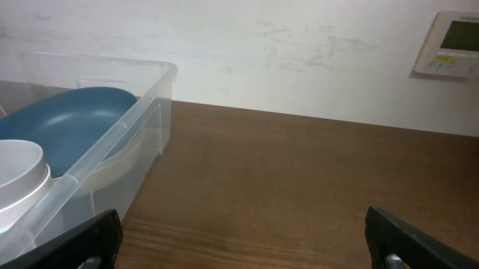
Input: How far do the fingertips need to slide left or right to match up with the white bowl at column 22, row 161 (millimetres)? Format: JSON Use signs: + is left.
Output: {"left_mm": 175}
